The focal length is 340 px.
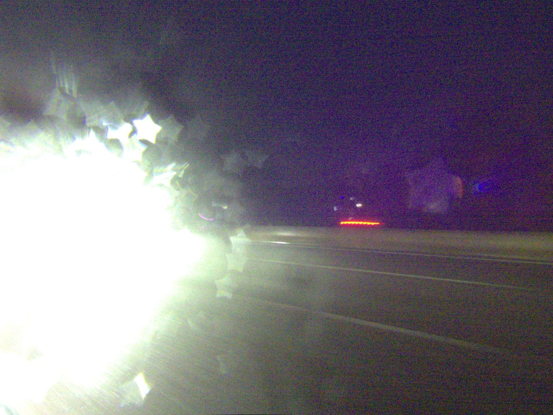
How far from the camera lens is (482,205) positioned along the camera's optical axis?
36.4 m

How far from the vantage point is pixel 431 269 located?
867 cm

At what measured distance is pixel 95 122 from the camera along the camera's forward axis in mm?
1374

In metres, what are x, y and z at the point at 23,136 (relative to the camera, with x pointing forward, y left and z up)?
(22.47, 17.34, 4.76)

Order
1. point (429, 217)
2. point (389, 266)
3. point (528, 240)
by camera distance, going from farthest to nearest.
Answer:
point (429, 217), point (528, 240), point (389, 266)

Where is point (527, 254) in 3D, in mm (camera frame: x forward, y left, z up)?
(10650, -7317, -1336)

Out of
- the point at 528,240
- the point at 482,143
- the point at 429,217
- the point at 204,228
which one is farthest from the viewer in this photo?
the point at 482,143

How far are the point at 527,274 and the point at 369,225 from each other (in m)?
8.37

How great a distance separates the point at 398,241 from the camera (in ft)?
42.4

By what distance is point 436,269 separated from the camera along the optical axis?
28.6 feet

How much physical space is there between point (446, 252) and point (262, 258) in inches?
238

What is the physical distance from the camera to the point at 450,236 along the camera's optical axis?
471 inches

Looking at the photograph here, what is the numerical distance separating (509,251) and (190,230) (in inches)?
593

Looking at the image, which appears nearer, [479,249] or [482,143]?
[479,249]

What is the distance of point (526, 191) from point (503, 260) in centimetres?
2703

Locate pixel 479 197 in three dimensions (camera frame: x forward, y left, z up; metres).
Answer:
(36.54, -20.49, 0.98)

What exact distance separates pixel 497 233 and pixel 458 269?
367cm

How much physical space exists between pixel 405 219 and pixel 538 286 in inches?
239

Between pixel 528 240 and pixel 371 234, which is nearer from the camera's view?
pixel 528 240

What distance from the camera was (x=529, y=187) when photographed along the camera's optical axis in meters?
32.4

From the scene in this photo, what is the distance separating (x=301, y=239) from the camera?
15.3 meters

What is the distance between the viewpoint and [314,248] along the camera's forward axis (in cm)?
1373

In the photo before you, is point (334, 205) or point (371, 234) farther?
point (334, 205)
